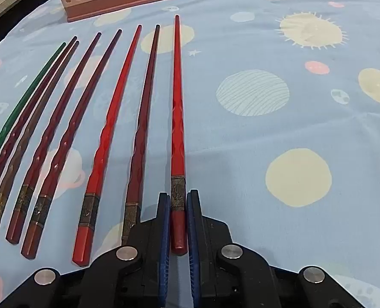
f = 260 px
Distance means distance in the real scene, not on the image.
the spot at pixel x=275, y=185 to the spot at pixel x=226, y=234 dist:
5.2 cm
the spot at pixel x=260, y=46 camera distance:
20.2 cm
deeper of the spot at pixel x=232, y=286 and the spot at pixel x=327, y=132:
The spot at pixel x=327, y=132
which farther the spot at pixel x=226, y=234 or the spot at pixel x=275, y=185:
The spot at pixel x=275, y=185
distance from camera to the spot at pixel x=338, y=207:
11.4 cm
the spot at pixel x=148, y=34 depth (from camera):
24.6 cm
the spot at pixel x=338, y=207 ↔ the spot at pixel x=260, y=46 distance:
14.6 cm
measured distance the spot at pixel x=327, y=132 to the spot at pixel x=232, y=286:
11.2 cm
